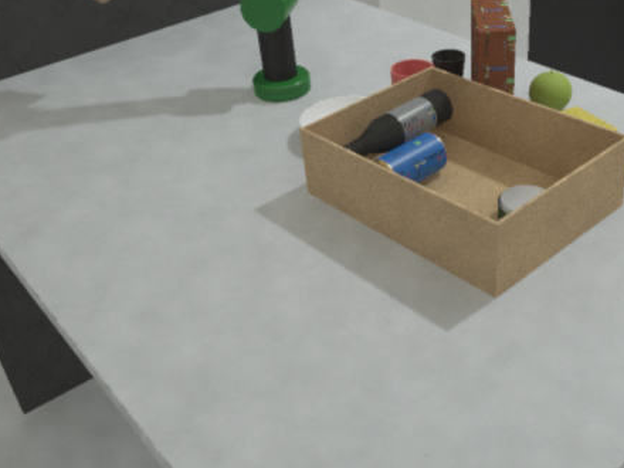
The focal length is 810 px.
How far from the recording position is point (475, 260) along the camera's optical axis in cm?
106.5

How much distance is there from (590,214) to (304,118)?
57.0 centimetres

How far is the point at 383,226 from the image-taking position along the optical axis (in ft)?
3.949

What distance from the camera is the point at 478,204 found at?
124.8 cm

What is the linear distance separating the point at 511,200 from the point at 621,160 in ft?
0.557

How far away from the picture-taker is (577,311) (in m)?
1.030

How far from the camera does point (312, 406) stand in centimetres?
95.3

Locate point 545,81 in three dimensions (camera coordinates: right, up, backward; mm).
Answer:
(423, 277, -1435)

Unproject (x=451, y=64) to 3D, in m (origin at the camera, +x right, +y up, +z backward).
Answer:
(0.261, 0.318, -1.491)

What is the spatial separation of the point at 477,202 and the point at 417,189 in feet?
0.642

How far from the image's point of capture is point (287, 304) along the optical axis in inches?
43.71

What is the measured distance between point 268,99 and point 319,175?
1.317 ft

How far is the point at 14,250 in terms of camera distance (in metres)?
1.294

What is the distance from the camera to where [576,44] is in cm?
267.5

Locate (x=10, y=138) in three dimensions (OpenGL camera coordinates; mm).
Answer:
(-589, 188, -1622)

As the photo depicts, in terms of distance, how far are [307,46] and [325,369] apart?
1.050m

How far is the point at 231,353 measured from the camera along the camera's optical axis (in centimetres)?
104.3

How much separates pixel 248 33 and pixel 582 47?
50.45 inches
